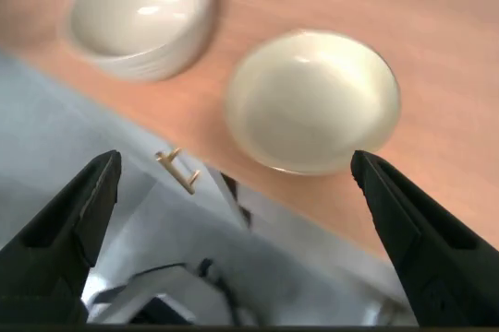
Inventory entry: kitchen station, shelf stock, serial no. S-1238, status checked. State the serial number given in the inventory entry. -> S-1238
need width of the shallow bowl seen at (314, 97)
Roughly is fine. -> Looks like 145 mm.
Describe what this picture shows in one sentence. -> Two pale bowls sit on a light brown wooden surface above a white cabinet with a brass-coloured handle, seen between the dark fingers of a gripper.
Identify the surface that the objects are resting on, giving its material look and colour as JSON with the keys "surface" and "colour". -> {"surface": "wood-look countertop", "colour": "light brown"}
